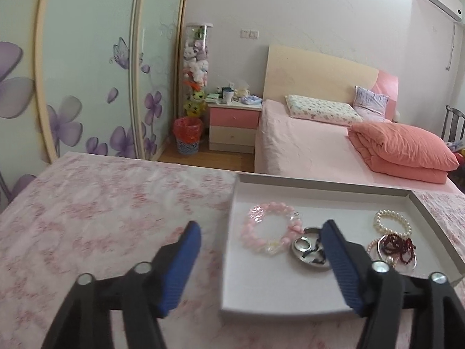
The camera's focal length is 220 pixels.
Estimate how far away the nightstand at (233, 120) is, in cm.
202.4
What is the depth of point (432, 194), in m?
0.412
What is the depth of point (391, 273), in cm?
6.5
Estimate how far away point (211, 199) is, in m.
0.313
